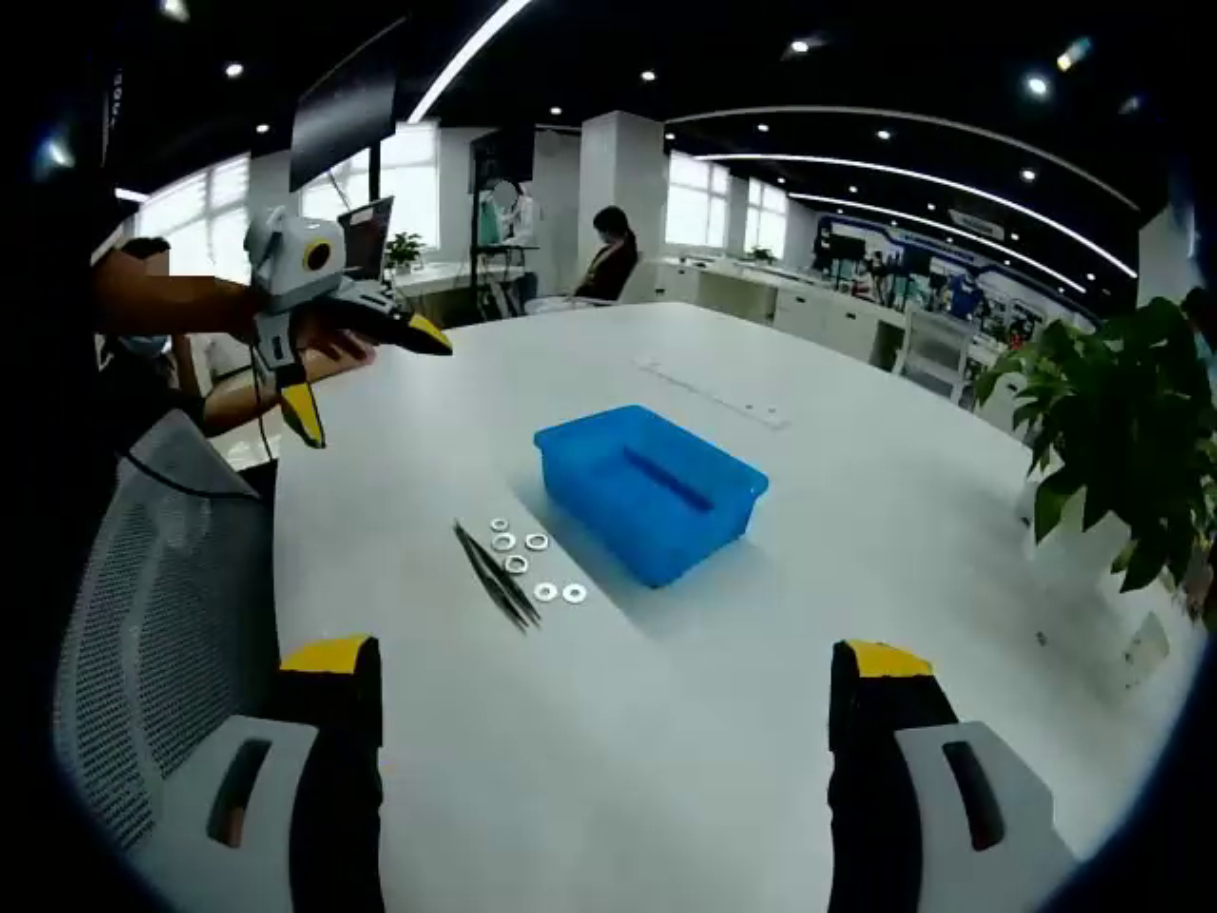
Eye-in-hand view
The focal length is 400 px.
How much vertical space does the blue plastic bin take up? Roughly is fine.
53 millimeters
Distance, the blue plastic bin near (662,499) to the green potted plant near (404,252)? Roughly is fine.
3365 millimeters
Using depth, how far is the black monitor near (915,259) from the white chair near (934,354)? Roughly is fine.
3019 millimeters
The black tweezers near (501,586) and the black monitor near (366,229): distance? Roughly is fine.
1041 millimeters
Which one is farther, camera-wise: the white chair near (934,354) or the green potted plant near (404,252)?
the green potted plant
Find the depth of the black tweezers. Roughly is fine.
266 millimeters
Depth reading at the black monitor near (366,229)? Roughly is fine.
778 millimeters
